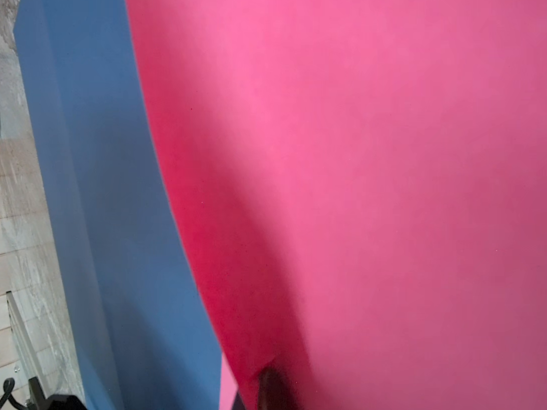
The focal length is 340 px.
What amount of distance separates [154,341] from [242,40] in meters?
0.131

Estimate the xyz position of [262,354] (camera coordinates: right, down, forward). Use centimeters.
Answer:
(-0.3, 3.9, 9.5)

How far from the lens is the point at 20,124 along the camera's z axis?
0.293 metres

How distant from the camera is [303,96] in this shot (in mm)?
56

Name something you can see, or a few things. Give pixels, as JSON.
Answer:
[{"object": "paper", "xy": [450, 164]}]

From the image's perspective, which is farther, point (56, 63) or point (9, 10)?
point (9, 10)

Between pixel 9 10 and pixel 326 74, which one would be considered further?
pixel 9 10

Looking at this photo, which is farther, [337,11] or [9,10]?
[9,10]

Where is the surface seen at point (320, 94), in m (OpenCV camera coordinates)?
(0.008, -0.017, 0.055)

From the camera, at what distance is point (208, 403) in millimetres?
122

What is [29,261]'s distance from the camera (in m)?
0.366

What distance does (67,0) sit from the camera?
14.9 centimetres

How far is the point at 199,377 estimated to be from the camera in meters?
0.124

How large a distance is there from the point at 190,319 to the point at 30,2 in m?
0.215

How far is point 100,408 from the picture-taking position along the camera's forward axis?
0.771ft

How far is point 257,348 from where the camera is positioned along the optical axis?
0.096 m

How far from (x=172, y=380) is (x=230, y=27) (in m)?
0.134

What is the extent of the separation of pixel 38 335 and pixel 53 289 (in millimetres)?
149
